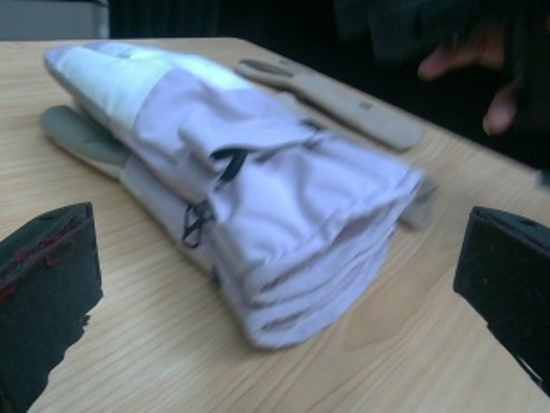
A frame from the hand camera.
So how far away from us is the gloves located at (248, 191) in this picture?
Its depth is about 15.5cm.

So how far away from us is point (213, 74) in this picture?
Its depth is about 24.3cm.

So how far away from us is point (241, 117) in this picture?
Its depth is about 19.3cm.

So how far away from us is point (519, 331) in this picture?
Its depth is about 7.9cm.

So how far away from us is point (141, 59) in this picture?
Its depth is about 22.2cm.

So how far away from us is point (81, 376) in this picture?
Its depth is about 13.8cm.

